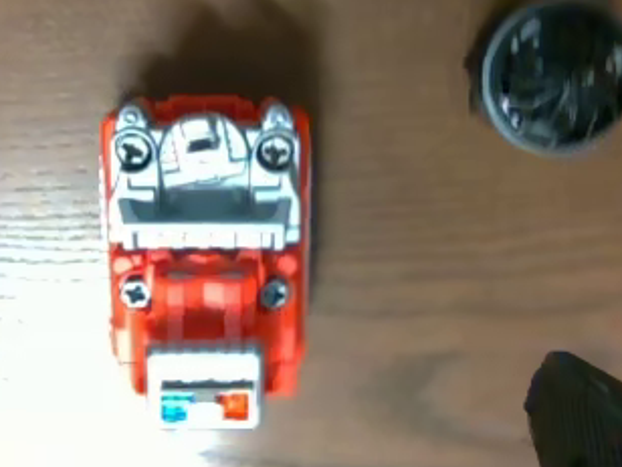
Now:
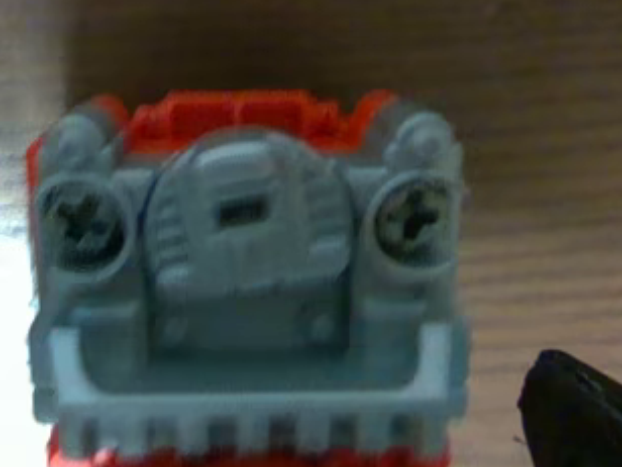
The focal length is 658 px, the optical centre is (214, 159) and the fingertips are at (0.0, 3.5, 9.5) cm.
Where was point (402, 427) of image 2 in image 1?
[266, 238]
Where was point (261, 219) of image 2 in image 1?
[208, 150]
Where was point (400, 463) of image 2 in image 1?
[270, 261]
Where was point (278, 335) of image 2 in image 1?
[216, 201]
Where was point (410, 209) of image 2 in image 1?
[274, 147]
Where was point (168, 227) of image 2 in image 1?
[169, 153]
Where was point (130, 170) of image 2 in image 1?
[153, 129]
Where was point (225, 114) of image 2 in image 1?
[198, 105]
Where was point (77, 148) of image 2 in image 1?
[131, 119]
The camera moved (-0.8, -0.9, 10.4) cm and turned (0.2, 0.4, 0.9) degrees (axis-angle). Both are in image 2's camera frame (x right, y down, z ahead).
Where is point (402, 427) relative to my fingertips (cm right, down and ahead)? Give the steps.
Same point in image 1: (266, 238)
Lens distortion: small
Corrected for the turn = (266, 238) rotated by (-0.2, -0.4, -0.9) degrees = (263, 239)
Parallax in y = 239 - 427 = -188 px
Pixels from centre = 239 - 159 = 80 px
Depth = (focal length · move down - pixels from centre · move ahead) / parallax = (658 · (-0.9) - 80 · 10.4) / (-188) = (-592.2 - 832) / (-188) = -1424.2 / (-188) = 7.6 cm
Right of the camera = (x - centre x) · depth / focal length = (402 - 214) · 7.6 / 658 = 2.2 cm
Down from the camera = (y - centre y) · depth / focal length = (427 - 159) · 7.6 / 658 = 3.1 cm
From the fingertips = (right, down, depth) - fingertips = (2.2, 3.1, 7.6) - (0.0, 3.5, 9.5) = (2.2, -0.4, -1.9) cm
If I closed now, would that point be between the fingertips? maybe
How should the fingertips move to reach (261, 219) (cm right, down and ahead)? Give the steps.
Same point in image 1: (208, 150)
Lens distortion: small
Corrected for the turn = (208, 150) rotated by (-0.2, -0.4, -0.9) degrees = (203, 152)
Parallax in y = 152 - 219 = -67 px
Pixels from centre = 152 - 159 = -7 px
Depth = (focal length · move down - pixels from centre · move ahead) / parallax = (658 · (-0.9) - (-7) · 10.4) / (-67) = (-592.2 - (-72.8)) / (-67) = -519.4 / (-67) = 7.8 cm
Right of the camera = (x - centre x) · depth / focal length = (261 - 214) · 7.8 / 658 = 0.6 cm
Down from the camera = (y - centre y) · depth / focal length = (219 - 159) · 7.8 / 658 = 0.7 cm
From the fingertips = (right, down, depth) - fingertips = (0.6, 0.7, 7.8) - (0.0, 3.5, 9.5) = (0.6, -2.8, -1.7) cm
If I closed now, would that point be between the fingertips? no
